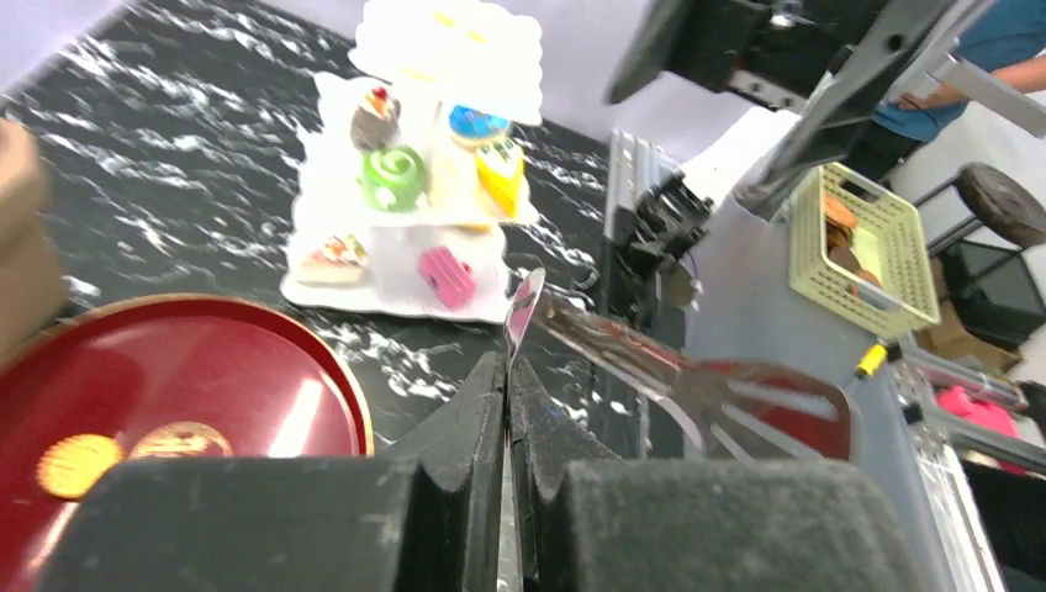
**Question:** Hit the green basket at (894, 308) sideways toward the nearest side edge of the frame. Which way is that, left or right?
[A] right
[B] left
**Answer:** A

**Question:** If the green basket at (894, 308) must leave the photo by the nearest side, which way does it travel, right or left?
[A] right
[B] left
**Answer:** A

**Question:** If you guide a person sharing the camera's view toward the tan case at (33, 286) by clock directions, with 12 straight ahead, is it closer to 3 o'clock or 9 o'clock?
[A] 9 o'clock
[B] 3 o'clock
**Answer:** A

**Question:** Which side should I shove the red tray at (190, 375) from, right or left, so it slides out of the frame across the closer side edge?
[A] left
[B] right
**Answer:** B

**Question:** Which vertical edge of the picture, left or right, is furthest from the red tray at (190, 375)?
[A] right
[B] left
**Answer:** A

